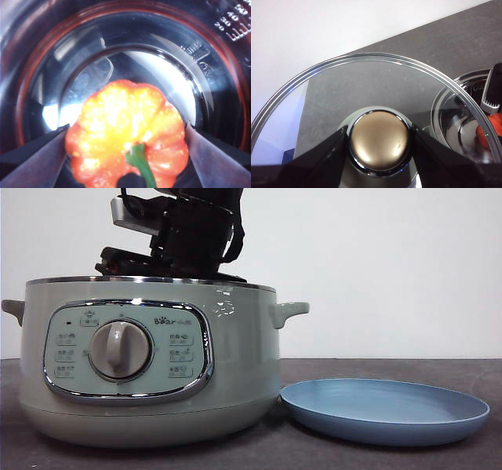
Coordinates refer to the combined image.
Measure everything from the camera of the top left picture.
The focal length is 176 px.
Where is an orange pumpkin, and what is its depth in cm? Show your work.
Position in the image: (118, 118)
Edges: (66, 133), (184, 133)
Size in pixels = 184 - 66 = 118 px
Physical size ≈ 6.9 cm
Distance = focal length × physical size / size in pixels = 176 × 6.9 / 118 = 10.3 cm
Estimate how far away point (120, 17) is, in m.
0.15
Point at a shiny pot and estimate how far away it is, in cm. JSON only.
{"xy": [219, 78], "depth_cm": 15.1}
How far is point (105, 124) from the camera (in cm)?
9.7
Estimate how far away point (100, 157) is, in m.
0.10
